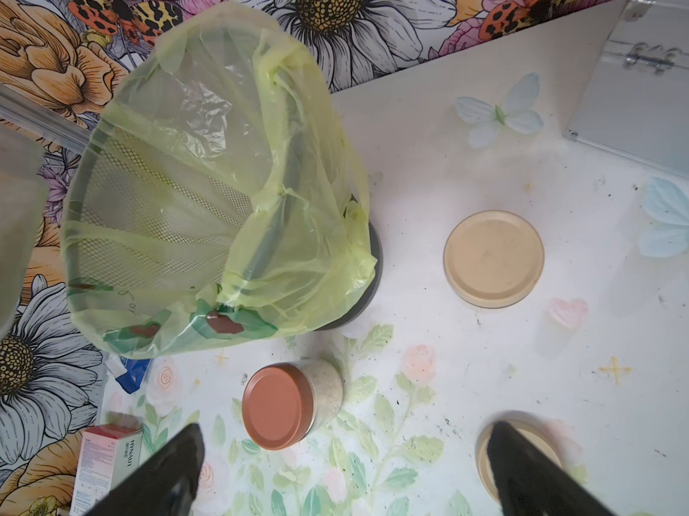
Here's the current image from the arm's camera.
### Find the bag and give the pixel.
298,179

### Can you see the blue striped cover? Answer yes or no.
no

